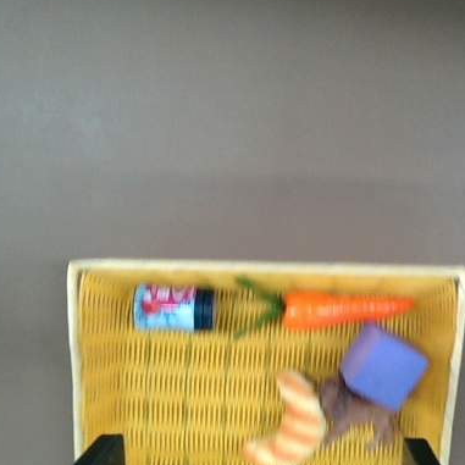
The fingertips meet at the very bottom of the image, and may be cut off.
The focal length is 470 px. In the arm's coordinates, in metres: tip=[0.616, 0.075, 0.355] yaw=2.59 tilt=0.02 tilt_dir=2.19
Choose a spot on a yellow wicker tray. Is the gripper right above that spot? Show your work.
Yellow wicker tray: at (183, 396)
Spot straight below the gripper: (279, 292)
Gap right in the image ≈ -0.110 m
Gap up in the image ≈ -0.119 m
Image right, in the arm's axes = (cos(yaw), sin(yaw)) = (cos(2.59), sin(2.59)) = (-0.852, 0.524)
Image up, in the arm's axes = (-sin(yaw), cos(yaw)) = (-0.524, -0.852)
Move = gap right · image right + gap up · image up = -0.110 · (-0.852, 0.524) + (-0.119) · (-0.524, -0.852) = (0.156, 0.044) m
Goal = tip + move = (0.616, 0.075) + (0.156, 0.044) = (0.772, 0.119) m
Distance to move = √(0.156² + 0.044²) = 0.162 m
Lined up (within 0.02 m)? 0.162 ≥ 0.02, so no
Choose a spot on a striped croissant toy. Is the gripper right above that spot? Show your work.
Striped croissant toy: at (298, 438)
Spot straight below the gripper: (279, 292)
Gap right in the image ≈ 0.018 m
Gap up in the image ≈ -0.159 m
Image right, in the arm's axes = (cos(yaw), sin(yaw)) = (cos(2.59), sin(2.59)) = (-0.852, 0.524)
Image up, in the arm's axes = (-sin(yaw), cos(yaw)) = (-0.524, -0.852)
Move = gap right · image right + gap up · image up = 0.018 · (-0.852, 0.524) + (-0.159) · (-0.524, -0.852) = (0.068, 0.145) m
Goal = tip + move = (0.616, 0.075) + (0.068, 0.145) = (0.684, 0.220) m
Distance to move = √(0.068² + 0.145²) = 0.160 m
Lined up (within 0.02 m)? 0.160 ≥ 0.02, so no
